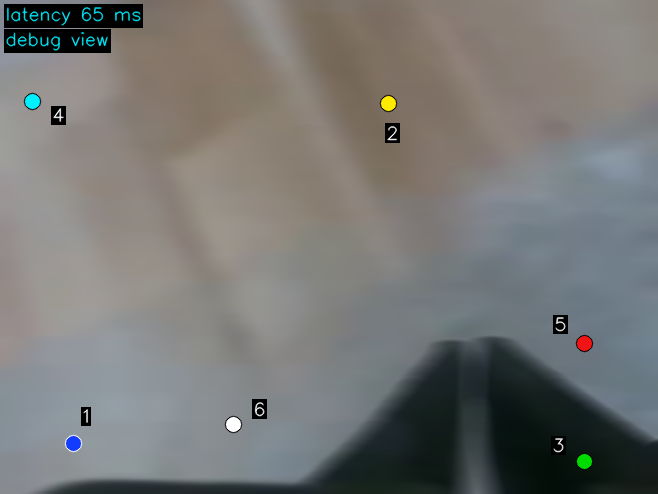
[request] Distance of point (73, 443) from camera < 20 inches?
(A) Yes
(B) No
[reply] A
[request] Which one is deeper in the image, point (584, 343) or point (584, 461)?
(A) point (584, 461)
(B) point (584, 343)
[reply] B
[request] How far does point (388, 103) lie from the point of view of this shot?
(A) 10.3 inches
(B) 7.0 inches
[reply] B
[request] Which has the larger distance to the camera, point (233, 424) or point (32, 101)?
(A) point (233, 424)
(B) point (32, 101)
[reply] B
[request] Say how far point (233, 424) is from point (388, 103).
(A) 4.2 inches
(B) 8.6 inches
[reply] A
